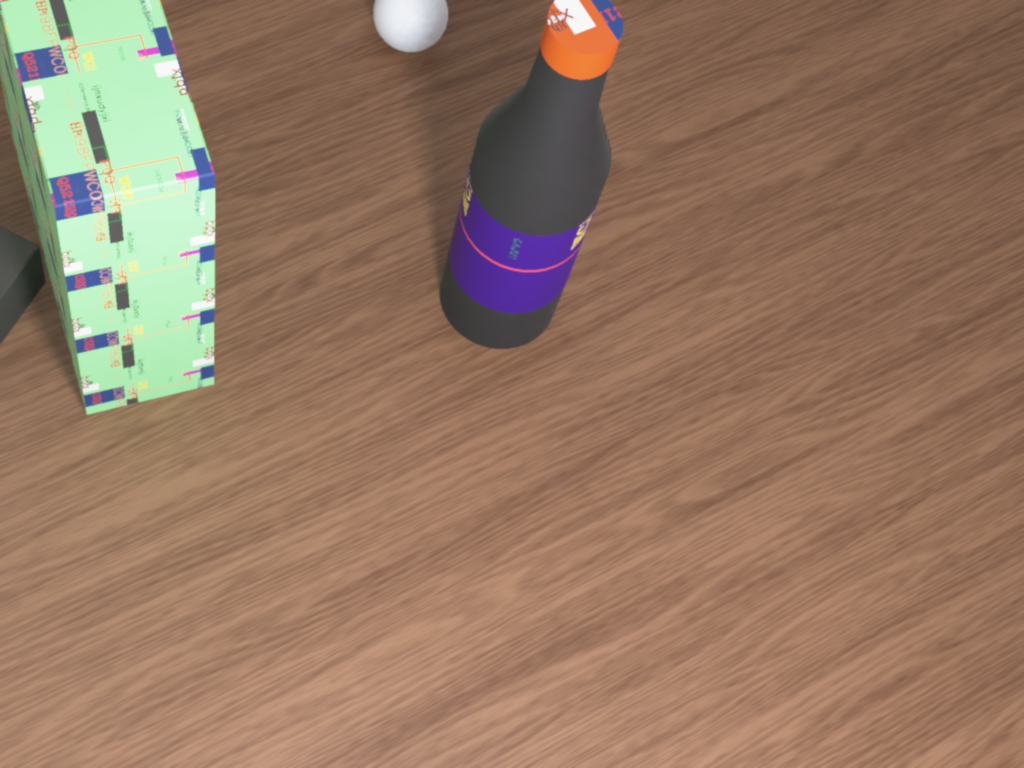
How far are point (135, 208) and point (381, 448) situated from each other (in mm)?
213

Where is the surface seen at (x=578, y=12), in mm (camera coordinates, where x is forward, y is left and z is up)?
(680, -26, 145)

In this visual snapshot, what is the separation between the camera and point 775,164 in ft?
3.106

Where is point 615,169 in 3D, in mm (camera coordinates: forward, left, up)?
(929, -55, 115)

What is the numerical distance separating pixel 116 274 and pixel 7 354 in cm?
14.6

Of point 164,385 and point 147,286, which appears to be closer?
point 147,286

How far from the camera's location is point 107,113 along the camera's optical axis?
671 mm

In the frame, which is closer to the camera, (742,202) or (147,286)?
(147,286)

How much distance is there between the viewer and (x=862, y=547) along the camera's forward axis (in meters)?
0.858

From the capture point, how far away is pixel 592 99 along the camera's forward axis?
0.706 m

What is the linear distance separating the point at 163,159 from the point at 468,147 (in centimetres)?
28.0

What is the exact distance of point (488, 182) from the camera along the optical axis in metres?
0.753

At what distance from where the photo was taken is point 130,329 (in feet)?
2.492

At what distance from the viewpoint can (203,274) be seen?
73.6cm

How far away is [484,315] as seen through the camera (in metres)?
0.844

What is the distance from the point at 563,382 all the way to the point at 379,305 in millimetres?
100

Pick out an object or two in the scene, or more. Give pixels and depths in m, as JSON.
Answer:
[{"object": "box", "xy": [115, 191], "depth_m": 0.657}]
